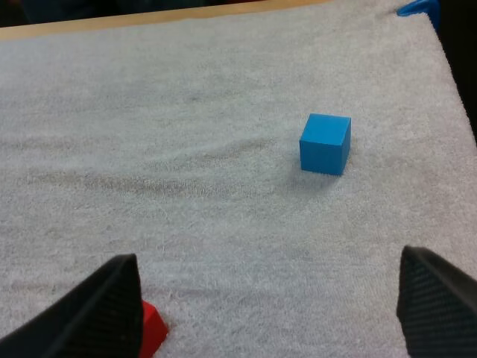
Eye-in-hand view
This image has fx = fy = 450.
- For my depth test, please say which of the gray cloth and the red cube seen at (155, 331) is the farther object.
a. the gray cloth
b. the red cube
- a. the gray cloth
